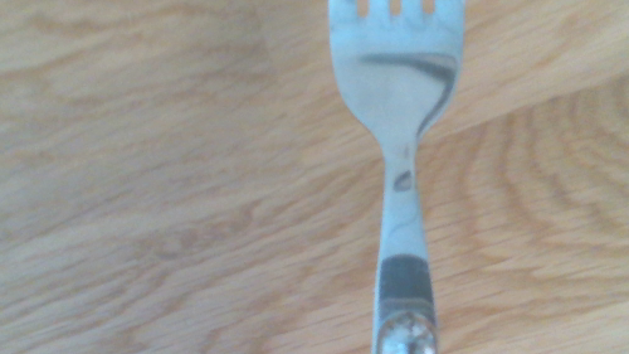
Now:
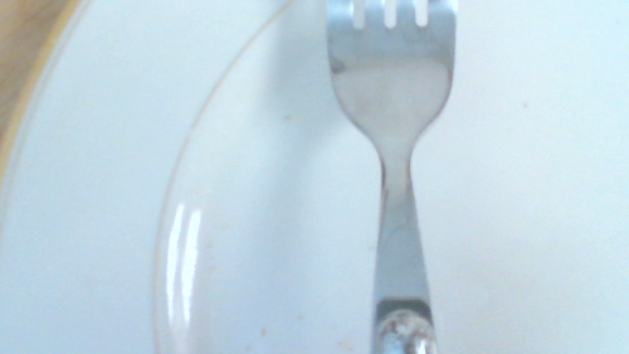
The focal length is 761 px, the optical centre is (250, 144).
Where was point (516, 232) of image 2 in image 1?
out of view
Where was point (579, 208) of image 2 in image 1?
out of view
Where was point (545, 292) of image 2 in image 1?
out of view
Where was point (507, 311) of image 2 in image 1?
out of view
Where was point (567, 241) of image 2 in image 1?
out of view
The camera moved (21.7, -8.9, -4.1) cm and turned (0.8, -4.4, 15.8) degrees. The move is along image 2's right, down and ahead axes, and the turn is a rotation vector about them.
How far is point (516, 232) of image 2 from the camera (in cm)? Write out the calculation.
Match in image 1: out of view, so can't triangulate
Depth ≈ 18.2 cm
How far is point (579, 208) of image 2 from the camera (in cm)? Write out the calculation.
Match in image 1: out of view, so can't triangulate
Depth ≈ 17.9 cm
